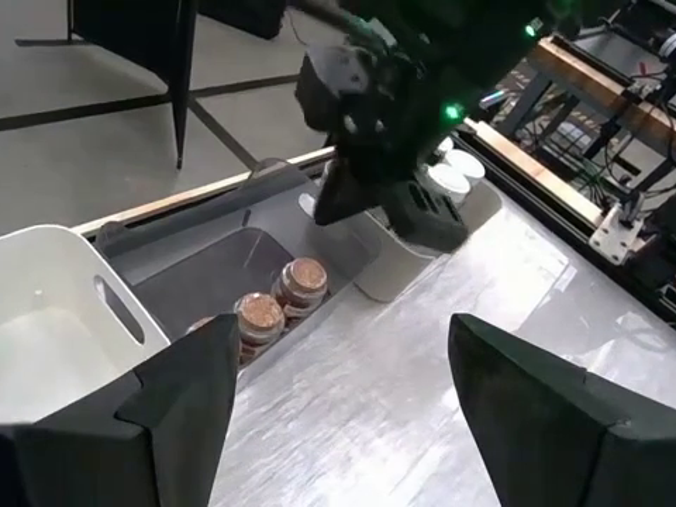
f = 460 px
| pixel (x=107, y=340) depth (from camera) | 12.2 in |
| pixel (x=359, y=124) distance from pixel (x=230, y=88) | 86.9 in |
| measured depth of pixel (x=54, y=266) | 11.5 in |
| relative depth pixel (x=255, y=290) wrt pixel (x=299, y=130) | -72.2 in |
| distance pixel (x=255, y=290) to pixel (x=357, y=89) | 8.4 in |
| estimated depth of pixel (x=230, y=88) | 89.6 in |
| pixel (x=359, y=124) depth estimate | 11.1 in |
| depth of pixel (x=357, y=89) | 10.4 in |
